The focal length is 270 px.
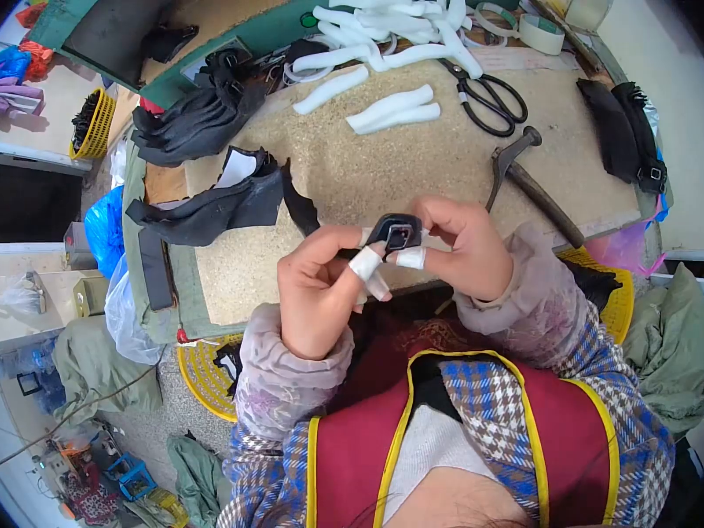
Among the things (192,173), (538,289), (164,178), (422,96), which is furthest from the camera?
(164,178)

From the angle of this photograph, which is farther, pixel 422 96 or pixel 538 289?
pixel 422 96

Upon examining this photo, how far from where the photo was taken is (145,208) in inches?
10.33

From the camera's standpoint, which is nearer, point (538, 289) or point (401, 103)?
point (538, 289)

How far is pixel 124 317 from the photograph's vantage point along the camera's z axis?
0.529m

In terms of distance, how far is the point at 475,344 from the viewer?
0.279 metres

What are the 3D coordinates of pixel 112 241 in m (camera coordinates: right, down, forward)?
(-0.773, -0.074, 0.617)

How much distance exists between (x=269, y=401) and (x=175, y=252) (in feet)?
1.103

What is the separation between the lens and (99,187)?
1.368 metres

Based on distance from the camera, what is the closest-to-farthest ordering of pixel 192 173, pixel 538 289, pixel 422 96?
pixel 538 289 → pixel 422 96 → pixel 192 173

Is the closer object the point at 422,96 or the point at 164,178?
the point at 422,96

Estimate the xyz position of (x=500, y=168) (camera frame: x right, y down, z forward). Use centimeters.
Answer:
(18.4, -11.7, 28.2)

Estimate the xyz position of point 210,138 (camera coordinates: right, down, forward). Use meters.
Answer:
(-0.197, -0.177, 0.313)

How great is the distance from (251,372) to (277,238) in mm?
203

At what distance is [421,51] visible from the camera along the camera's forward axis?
0.294m

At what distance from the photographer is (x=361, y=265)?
0.650 ft

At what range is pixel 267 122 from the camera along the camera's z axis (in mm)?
350

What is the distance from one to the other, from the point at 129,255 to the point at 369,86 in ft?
1.782

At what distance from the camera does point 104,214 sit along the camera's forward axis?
0.594m

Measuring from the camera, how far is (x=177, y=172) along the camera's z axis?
405 mm

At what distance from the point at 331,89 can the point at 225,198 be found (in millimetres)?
215

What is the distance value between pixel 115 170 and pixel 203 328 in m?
0.660

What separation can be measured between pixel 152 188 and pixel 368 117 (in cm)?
43.5
